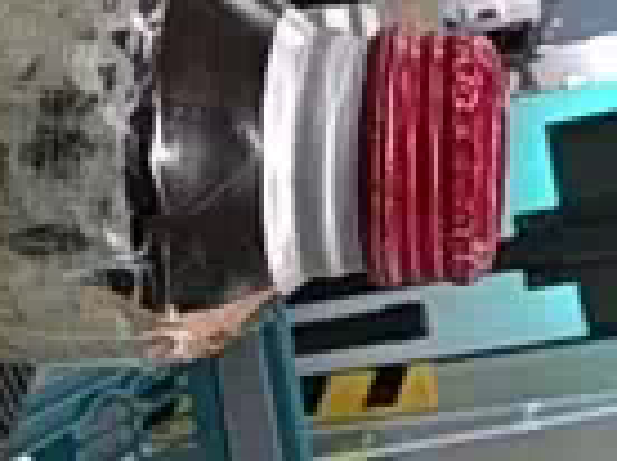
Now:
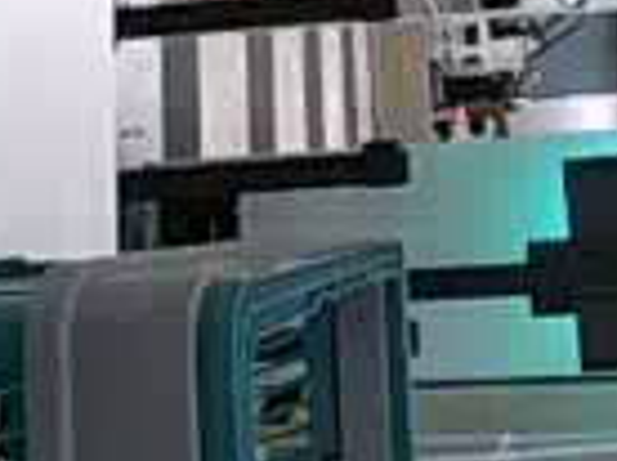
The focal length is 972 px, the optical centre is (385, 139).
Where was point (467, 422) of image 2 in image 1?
[488, 394]
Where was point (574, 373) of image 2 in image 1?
[584, 335]
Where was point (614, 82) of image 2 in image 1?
out of view
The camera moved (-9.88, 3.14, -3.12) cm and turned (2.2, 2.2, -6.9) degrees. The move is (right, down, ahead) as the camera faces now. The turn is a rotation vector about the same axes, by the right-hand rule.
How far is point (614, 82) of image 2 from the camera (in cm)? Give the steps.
Match in image 1: out of view, so can't triangulate
Depth by eye ≈ 723.5 cm
